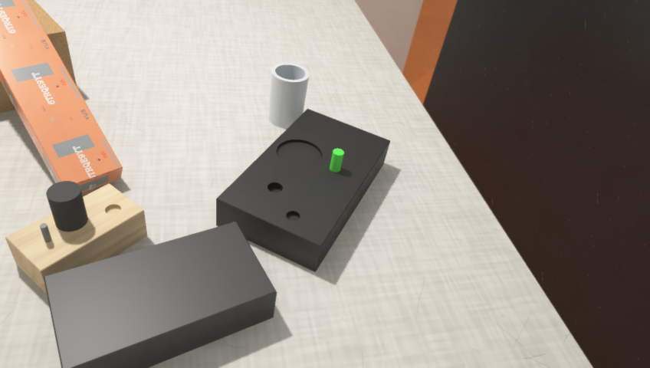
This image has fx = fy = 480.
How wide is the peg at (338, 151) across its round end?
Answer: Approx. 0.009 m.
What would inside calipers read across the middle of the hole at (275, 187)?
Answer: Approx. 0.012 m.
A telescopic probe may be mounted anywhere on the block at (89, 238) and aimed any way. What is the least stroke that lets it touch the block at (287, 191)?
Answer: Approx. 0.051 m.
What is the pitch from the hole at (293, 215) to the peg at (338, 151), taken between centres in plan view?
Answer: Approx. 0.070 m.
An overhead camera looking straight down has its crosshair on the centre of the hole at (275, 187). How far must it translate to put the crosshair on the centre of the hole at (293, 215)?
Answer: Approx. 0.033 m.
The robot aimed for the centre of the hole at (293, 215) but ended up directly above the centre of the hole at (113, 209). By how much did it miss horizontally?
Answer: Approx. 0.128 m.
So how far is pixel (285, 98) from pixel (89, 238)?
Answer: Approx. 0.226 m.
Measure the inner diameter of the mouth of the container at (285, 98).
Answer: Approx. 0.030 m.
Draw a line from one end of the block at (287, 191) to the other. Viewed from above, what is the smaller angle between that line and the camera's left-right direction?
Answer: Approx. 65 degrees.
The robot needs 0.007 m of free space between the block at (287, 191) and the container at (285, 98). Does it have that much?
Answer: Yep.
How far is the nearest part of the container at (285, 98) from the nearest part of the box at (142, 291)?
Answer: Approx. 0.167 m.
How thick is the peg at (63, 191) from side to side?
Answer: Approx. 0.020 m.
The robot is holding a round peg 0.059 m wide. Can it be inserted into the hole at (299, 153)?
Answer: Nope.
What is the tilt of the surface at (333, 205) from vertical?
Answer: Approx. 90 degrees.
